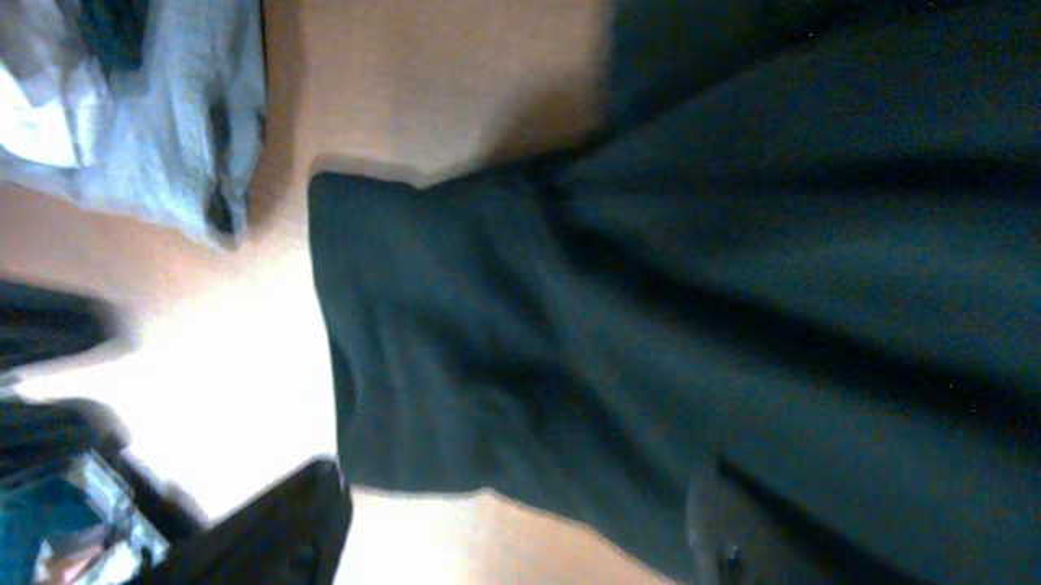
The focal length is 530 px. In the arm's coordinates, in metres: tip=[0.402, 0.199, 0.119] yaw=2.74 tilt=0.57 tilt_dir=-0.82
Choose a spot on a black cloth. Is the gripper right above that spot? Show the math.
Black cloth: at (732, 286)
Where the gripper would land: (662, 345)
Error right in the picture ≈ 0.018 m
Error up in the picture ≈ 0.020 m
Picture right, in the arm's axes = (cos(yaw), sin(yaw)) = (cos(2.74), sin(2.74)) = (-0.920, 0.391)
Picture up, in the arm's axes = (-sin(yaw), cos(yaw)) = (-0.391, -0.920)
Move = error right × picture right + error up × picture up = 0.018 × (-0.920, 0.391) + 0.020 × (-0.391, -0.920) = (-0.024, -0.011) m
Goal = tip + move = (0.402, 0.199) + (-0.024, -0.011) = (0.378, 0.188) m
Length of the move = √((-0.024)² + (-0.011)²) = 0.026 m
Lined up (within 0.02 m)? 0.026 ≥ 0.02, so no
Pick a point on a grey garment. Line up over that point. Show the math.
Grey garment: at (171, 173)
Where the gripper would land: (662, 345)
Error right in the picture ≈ -0.274 m
Error up in the picture ≈ 0.057 m
Picture right, in the arm's axes = (cos(yaw), sin(yaw)) = (cos(2.74), sin(2.74)) = (-0.920, 0.391)
Picture up, in the arm's axes = (-sin(yaw), cos(yaw)) = (-0.391, -0.920)
Move = error right × picture right + error up × picture up = -0.274 × (-0.920, 0.391) + 0.057 × (-0.391, -0.920) = (0.230, -0.160) m
Goal = tip + move = (0.402, 0.199) + (0.230, -0.160) = (0.632, 0.039) m
Length of the move = √(0.230² + (-0.160)²) = 0.280 m
Lined up to begin with (within 0.02 m)? 0.280 ≥ 0.02, so no
